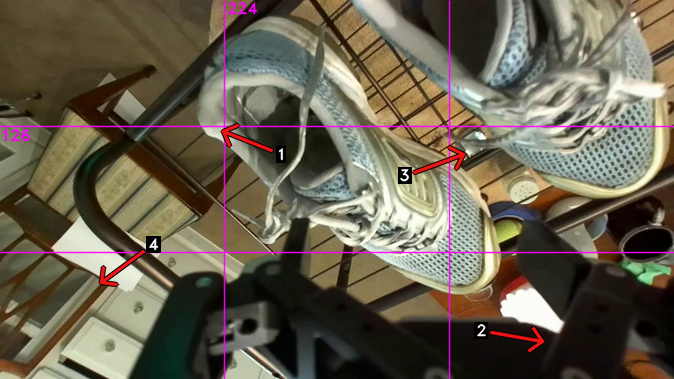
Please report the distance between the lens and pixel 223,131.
~0.222 meters
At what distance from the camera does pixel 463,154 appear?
~0.538 meters
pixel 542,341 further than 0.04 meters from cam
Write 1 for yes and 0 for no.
1
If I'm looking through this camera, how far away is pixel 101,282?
~1.421 meters
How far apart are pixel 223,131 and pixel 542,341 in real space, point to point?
~0.188 meters
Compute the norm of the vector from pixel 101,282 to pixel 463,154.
~1.425 meters
